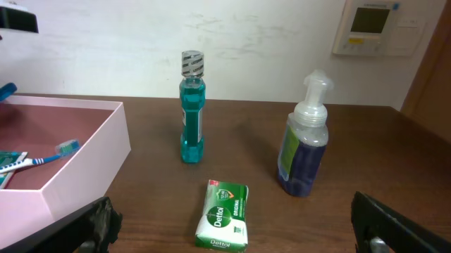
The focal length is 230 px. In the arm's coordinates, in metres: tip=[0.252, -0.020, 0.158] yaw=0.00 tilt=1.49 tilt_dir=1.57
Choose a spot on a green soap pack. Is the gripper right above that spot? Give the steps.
Green soap pack: at (221, 232)
Where the gripper would land: below the picture
Offset right in the picture ≈ 0.006 m
Offset up in the picture ≈ 0.091 m
Picture right, in the arm's axes = (cos(yaw), sin(yaw)) = (cos(0.00), sin(0.00)) = (1.000, 0.000)
Picture up, in the arm's axes = (-sin(yaw), cos(yaw)) = (0.000, 1.000)
Move = offset right * picture right + offset up * picture up = 0.006 * (1.000, 0.000) + 0.091 * (0.000, 1.000) = (0.006, 0.091) m
Goal = tip + move = (0.252, -0.020) + (0.006, 0.091) = (0.258, 0.071) m
Distance to move = sqrt(0.006^2 + 0.091^2) = 0.091 m
Lined up (within 0.02 m)? 0.091 >= 0.02, so no
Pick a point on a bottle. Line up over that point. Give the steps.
Bottle: at (306, 138)
Where the gripper would land: below the picture
Offset right in the picture ≈ 0.110 m
Offset up in the picture ≈ 0.185 m
Picture right, in the arm's axes = (cos(yaw), sin(yaw)) = (cos(0.00), sin(0.00)) = (1.000, 0.000)
Picture up, in the arm's axes = (-sin(yaw), cos(yaw)) = (0.000, 1.000)
Move = offset right * picture right + offset up * picture up = 0.110 * (1.000, 0.000) + 0.185 * (0.000, 1.000) = (0.110, 0.185) m
Goal = tip + move = (0.252, -0.020) + (0.110, 0.185) = (0.362, 0.165) m
Distance to move = sqrt(0.110^2 + 0.185^2) = 0.215 m
Lined up to begin with (within 0.02 m)? 0.215 >= 0.02, so no
